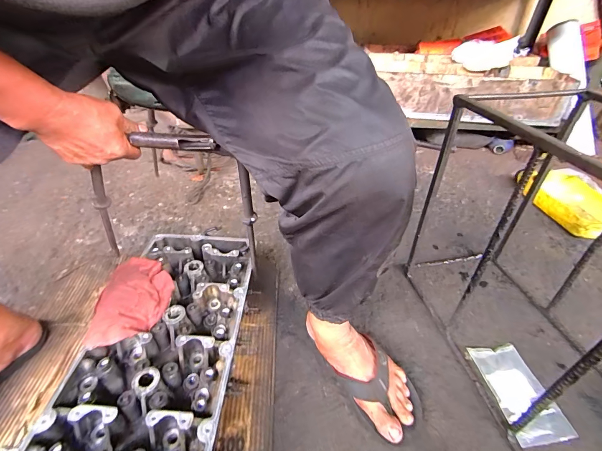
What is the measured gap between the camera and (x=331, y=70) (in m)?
0.252

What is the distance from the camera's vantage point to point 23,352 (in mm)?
552

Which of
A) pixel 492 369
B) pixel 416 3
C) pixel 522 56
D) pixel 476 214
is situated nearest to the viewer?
pixel 492 369

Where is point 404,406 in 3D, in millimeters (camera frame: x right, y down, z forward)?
(163, 284, 523)

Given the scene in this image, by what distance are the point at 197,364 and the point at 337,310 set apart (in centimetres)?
23.2

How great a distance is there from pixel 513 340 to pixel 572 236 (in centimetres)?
44.9

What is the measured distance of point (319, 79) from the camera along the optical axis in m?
0.252

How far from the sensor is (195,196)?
98.3cm

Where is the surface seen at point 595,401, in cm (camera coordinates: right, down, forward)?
(50.5, 30.1, 57.9)

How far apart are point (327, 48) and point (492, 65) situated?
1.222 m

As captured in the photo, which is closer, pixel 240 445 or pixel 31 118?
pixel 31 118

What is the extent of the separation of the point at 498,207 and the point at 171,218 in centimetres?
98.7

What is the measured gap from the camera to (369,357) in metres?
0.548

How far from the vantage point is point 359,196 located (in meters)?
0.272

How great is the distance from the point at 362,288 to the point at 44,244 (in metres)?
0.828

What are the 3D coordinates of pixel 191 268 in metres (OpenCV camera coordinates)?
(-0.207, 0.079, 0.595)

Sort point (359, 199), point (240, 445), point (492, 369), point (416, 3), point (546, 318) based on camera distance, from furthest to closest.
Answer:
point (416, 3)
point (546, 318)
point (492, 369)
point (240, 445)
point (359, 199)

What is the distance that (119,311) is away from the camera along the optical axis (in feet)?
1.666

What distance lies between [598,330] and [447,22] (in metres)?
1.298

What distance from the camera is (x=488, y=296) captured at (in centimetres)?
73.8

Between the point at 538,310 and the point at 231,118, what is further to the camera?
the point at 538,310

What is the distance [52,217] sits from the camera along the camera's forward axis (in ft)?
2.850
